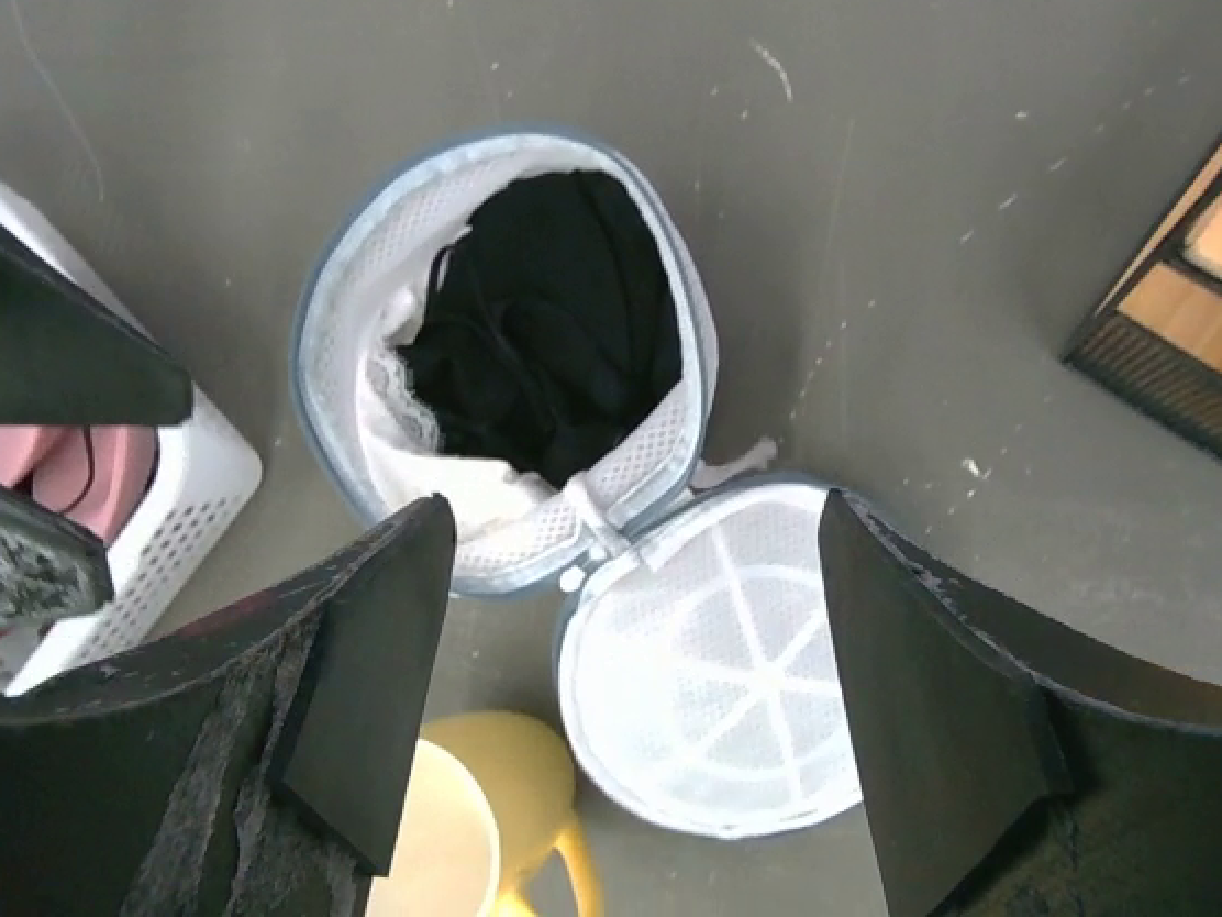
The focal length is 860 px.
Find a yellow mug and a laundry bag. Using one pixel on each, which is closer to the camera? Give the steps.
Yellow mug: at (489, 805), depth ≈ 31.7 cm
Laundry bag: at (504, 344), depth ≈ 36.6 cm
Compare the depths: 31.7 < 36.6
Closer: yellow mug
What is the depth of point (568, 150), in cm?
32.4
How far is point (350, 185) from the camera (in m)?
0.499
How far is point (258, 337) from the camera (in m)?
0.502
